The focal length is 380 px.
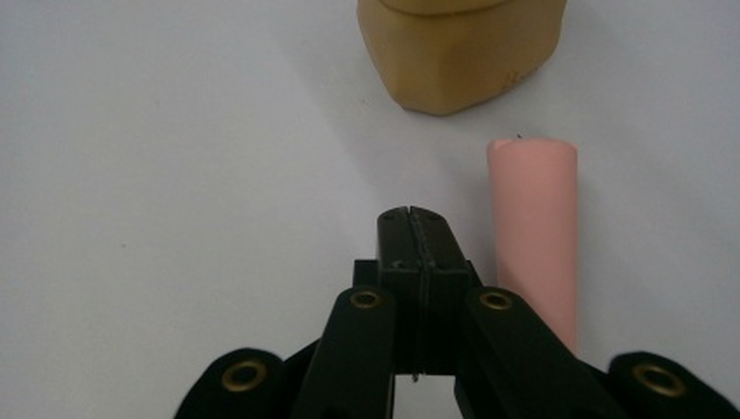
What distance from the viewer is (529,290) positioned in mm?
119

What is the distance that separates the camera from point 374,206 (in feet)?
0.530

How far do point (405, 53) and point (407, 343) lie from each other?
0.103 m

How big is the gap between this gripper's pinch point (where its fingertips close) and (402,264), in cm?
3.6

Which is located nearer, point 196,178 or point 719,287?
point 719,287

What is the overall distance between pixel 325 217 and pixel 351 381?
11.4 centimetres

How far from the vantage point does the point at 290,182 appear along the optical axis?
0.557ft

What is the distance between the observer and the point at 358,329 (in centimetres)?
6.2

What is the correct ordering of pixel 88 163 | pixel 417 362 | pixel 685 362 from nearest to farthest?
1. pixel 417 362
2. pixel 685 362
3. pixel 88 163

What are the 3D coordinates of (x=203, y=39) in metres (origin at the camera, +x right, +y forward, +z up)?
(-0.089, 0.201, 0.091)

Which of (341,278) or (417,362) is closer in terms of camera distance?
(417,362)

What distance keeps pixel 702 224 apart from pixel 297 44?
0.639 feet

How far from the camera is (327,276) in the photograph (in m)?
0.155

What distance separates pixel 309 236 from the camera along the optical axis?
161 mm

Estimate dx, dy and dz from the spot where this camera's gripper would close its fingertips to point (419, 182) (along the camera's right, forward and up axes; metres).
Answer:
(0.013, 0.050, 0.018)

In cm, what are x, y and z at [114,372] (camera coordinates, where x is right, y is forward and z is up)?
(-10.3, 15.3, -6.6)

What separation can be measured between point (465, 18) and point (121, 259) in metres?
0.170

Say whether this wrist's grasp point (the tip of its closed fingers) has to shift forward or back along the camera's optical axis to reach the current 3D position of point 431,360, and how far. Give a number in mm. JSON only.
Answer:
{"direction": "back", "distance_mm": 36}

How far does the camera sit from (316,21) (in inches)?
7.72

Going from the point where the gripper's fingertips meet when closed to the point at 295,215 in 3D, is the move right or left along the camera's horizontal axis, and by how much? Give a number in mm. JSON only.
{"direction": "left", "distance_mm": 41}

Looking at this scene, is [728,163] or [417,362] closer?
[417,362]

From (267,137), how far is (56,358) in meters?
0.129

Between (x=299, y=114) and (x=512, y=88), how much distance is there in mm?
99

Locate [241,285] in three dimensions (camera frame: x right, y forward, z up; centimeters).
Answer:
(-5.3, 15.8, -3.2)

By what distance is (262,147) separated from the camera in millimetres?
177

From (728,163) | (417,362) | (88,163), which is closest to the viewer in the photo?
(417,362)

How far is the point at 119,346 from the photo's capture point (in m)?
0.156
